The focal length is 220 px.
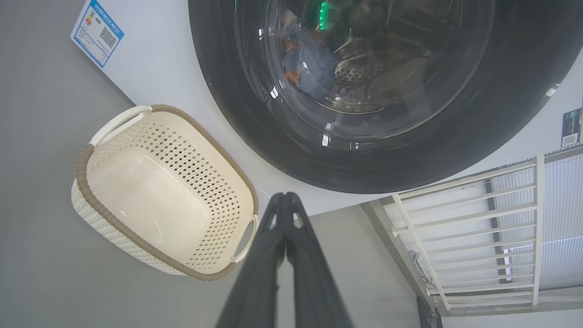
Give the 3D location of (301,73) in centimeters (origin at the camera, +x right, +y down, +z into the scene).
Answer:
(2.0, -16.0, 42.0)

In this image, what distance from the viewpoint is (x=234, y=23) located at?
0.30 metres

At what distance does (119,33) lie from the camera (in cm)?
36.5

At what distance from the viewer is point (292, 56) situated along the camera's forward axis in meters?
0.41

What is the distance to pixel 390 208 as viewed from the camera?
1.40m

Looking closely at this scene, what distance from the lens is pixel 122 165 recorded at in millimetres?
425

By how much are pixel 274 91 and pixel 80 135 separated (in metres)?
0.35

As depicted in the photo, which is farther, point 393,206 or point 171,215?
point 393,206

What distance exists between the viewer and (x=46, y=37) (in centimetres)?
37.5

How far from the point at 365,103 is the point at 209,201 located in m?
0.41

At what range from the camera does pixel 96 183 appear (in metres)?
0.38

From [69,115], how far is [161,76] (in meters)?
0.17

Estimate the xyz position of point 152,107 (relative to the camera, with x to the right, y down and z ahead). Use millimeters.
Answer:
(-229, -84, 366)

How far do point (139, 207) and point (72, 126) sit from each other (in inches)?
7.16

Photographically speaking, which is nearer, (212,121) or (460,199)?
(212,121)

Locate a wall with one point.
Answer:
(478, 228)

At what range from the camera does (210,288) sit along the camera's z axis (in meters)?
0.47

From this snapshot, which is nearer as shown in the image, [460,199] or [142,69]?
[142,69]
